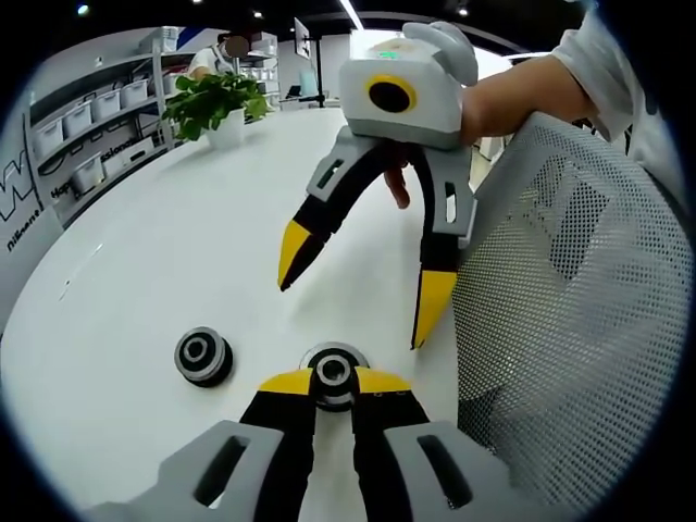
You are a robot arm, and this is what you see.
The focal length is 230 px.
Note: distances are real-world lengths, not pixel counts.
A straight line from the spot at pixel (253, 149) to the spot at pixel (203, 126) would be 22 centimetres long.
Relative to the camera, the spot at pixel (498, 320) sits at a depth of 16 centimetres.
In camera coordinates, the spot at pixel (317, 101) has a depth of 166 centimetres.
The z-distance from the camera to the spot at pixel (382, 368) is 14 centimetres.
